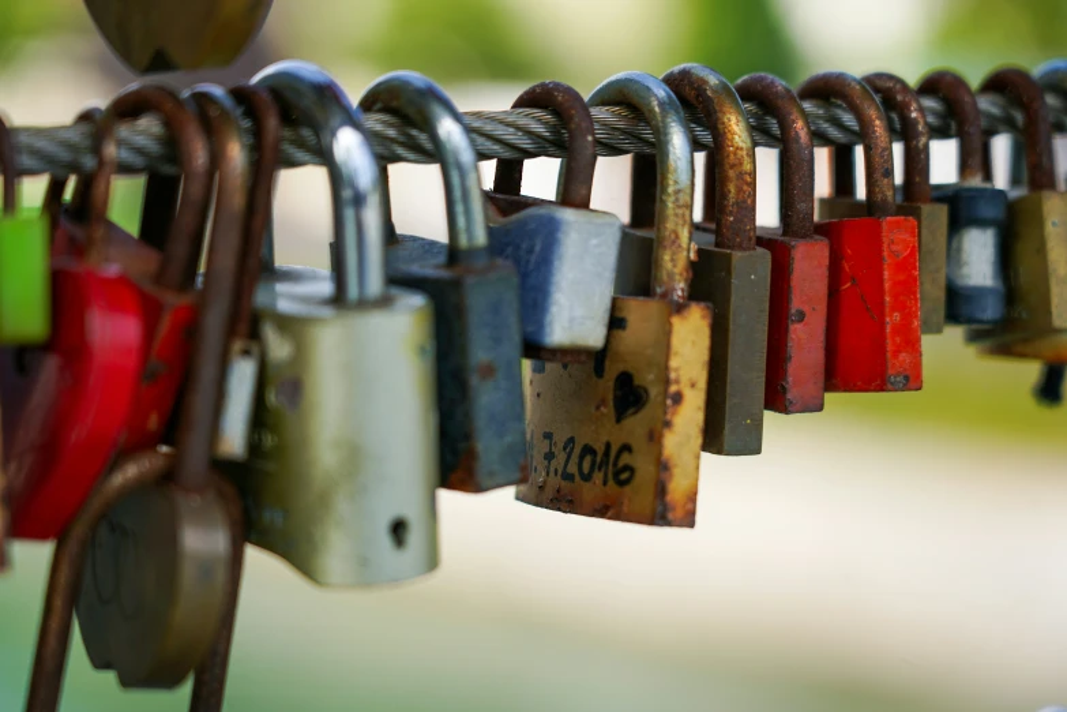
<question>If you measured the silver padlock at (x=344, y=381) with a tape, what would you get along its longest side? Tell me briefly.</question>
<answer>around 7.2 centimetres</answer>
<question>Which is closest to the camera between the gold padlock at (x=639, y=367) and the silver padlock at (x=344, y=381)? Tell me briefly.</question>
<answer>The silver padlock is in front.</answer>
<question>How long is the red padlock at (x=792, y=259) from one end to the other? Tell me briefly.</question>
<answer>Estimated 5.8 centimetres.</answer>
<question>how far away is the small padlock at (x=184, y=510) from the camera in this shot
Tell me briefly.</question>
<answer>Depth: 26.8 centimetres.</answer>
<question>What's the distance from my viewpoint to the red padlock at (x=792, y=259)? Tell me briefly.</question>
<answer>I'd estimate 33.9 centimetres.</answer>
